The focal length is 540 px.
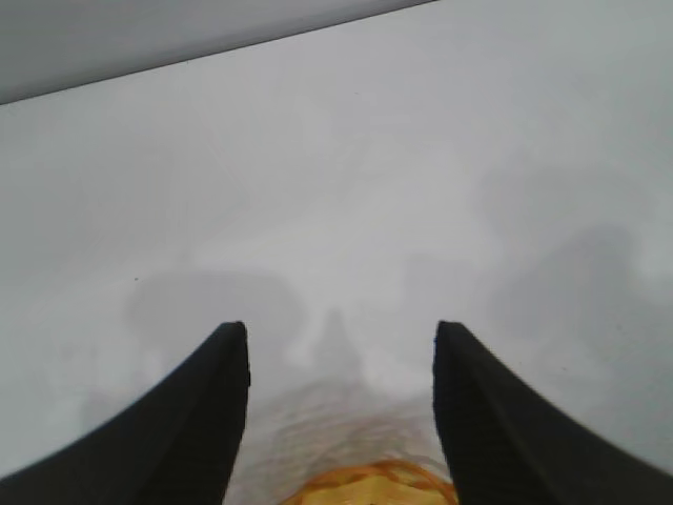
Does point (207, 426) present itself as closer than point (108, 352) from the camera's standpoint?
Yes

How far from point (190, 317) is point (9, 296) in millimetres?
97

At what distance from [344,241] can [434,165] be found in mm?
73

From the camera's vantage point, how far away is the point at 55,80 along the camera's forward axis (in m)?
0.352

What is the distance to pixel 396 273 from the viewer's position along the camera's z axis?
11.10 inches

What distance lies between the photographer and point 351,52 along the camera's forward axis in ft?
1.191

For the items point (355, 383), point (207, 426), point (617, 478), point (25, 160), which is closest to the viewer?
point (617, 478)

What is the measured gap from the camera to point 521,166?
31.3 centimetres

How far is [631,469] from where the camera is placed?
68 millimetres

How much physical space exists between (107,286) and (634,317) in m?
0.266

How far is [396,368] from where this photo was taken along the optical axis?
256 millimetres

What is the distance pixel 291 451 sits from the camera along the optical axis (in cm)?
24.2

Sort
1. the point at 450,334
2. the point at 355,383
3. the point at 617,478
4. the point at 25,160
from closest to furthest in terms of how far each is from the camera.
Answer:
the point at 617,478, the point at 450,334, the point at 355,383, the point at 25,160

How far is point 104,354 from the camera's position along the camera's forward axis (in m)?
0.266

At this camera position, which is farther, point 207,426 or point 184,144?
point 184,144

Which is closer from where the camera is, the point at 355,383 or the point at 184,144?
the point at 355,383

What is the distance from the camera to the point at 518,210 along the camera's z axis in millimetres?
299

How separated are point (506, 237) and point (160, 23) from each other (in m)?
0.245

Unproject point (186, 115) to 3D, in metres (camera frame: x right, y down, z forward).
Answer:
(-0.098, -0.077, 0.343)

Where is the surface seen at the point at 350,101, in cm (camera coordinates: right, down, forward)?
(0.5, -8.6, 34.3)

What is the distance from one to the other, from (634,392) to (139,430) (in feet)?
0.821

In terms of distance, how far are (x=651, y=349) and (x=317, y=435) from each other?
164 mm

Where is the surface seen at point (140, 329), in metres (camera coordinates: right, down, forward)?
(-0.101, 0.045, 0.271)
